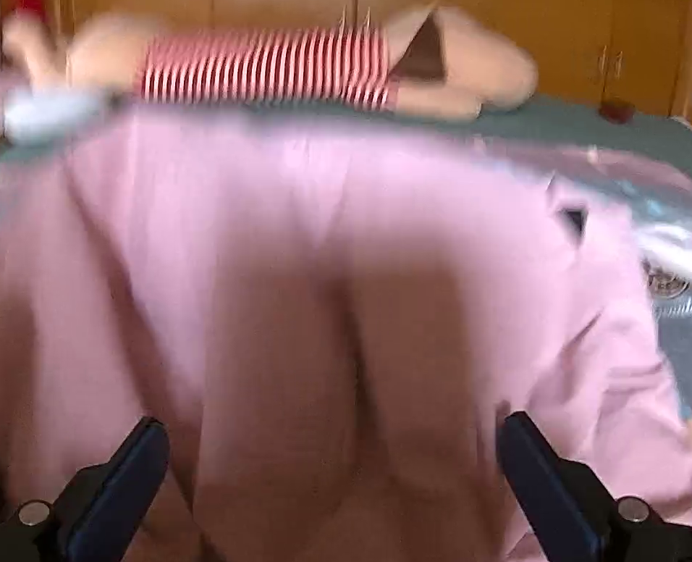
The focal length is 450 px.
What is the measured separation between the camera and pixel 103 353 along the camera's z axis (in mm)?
172

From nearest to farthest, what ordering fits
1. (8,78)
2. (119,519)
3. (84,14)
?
(119,519)
(8,78)
(84,14)

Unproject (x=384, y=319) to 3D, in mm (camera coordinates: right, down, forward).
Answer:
(17, 16, 188)

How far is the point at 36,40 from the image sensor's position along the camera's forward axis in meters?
0.738

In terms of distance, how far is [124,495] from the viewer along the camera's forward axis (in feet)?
0.246

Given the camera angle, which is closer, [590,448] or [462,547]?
[462,547]

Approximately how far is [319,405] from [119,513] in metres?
0.104

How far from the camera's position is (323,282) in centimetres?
19.6

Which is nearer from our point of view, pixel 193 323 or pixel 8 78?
pixel 193 323

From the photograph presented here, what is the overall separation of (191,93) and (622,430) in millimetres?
914

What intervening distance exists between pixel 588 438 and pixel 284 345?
140 mm

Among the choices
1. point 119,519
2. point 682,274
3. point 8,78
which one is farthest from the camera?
point 8,78

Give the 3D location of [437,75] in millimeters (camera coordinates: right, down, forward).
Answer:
(174, -390, 766)

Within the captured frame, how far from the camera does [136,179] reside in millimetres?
206

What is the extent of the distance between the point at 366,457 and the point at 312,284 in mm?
77

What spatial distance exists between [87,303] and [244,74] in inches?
29.99

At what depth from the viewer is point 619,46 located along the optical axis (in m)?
0.998

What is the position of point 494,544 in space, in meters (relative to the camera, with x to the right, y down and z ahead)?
(0.055, 0.095, 0.134)

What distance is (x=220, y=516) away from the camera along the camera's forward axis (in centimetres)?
14.0

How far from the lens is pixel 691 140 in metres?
0.846

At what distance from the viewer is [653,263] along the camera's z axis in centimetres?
33.5

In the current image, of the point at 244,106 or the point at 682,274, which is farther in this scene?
the point at 244,106

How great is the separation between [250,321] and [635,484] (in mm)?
180
